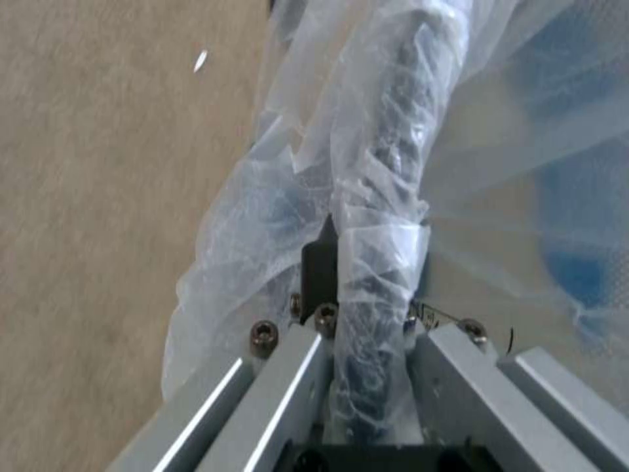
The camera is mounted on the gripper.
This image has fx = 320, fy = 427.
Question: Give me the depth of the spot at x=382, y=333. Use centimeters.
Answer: Its depth is about 9.7 centimeters.

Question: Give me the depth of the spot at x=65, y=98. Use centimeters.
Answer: Its depth is about 40.9 centimeters.

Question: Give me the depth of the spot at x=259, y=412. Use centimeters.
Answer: Its depth is about 6.9 centimeters.

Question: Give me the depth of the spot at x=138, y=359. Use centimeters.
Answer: Its depth is about 39.8 centimeters.

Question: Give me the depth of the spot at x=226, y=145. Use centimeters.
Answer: Its depth is about 46.1 centimeters.

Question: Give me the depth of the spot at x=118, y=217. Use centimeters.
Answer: Its depth is about 41.3 centimeters.

